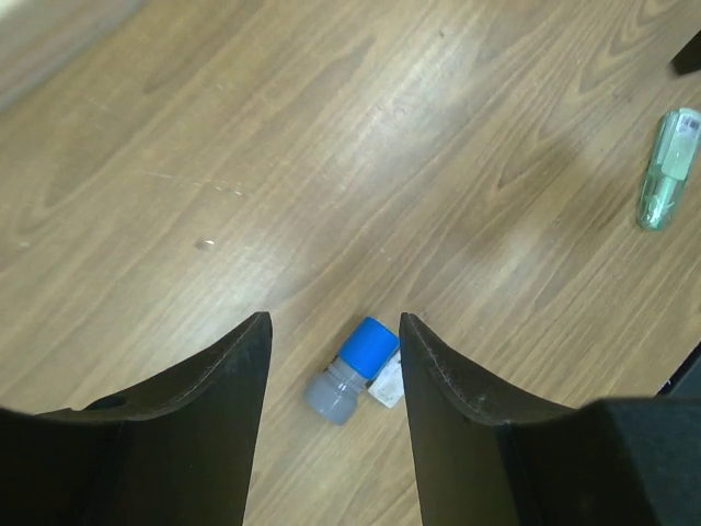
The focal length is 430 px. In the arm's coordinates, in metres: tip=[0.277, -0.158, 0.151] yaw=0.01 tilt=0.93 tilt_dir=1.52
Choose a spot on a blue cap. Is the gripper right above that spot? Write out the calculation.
Blue cap: at (366, 351)
Spot straight below the gripper: (329, 307)
Offset right in the picture ≈ 0.022 m
Offset up in the picture ≈ -0.025 m
Picture right, in the arm's axes = (cos(yaw), sin(yaw)) = (cos(0.01), sin(0.01)) = (1.000, 0.010)
Picture up, in the arm's axes = (-sin(yaw), cos(yaw)) = (-0.010, 1.000)
Move = offset right · picture right + offset up · picture up = 0.022 · (1.000, 0.010) + (-0.025) · (-0.010, 1.000) = (0.022, -0.025) m
Target = tip + move = (0.277, -0.158) + (0.022, -0.025) = (0.299, -0.183) m
Length of the move = √(0.022² + (-0.025)²) = 0.033 m
Lined up (within 0.02 m)? 0.033 ≥ 0.02, so no
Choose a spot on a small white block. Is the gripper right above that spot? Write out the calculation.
Small white block: at (386, 389)
Spot straight below the gripper: (329, 307)
Offset right in the picture ≈ 0.035 m
Offset up in the picture ≈ -0.052 m
Picture right, in the arm's axes = (cos(yaw), sin(yaw)) = (cos(0.01), sin(0.01)) = (1.000, 0.010)
Picture up, in the arm's axes = (-sin(yaw), cos(yaw)) = (-0.010, 1.000)
Move = offset right · picture right + offset up · picture up = 0.035 · (1.000, 0.010) + (-0.052) · (-0.010, 1.000) = (0.036, -0.052) m
Target = tip + move = (0.277, -0.158) + (0.036, -0.052) = (0.313, -0.210) m
Length of the move = √(0.036² + (-0.052)²) = 0.063 m
Lined up (within 0.02 m)? 0.063 ≥ 0.02, so no
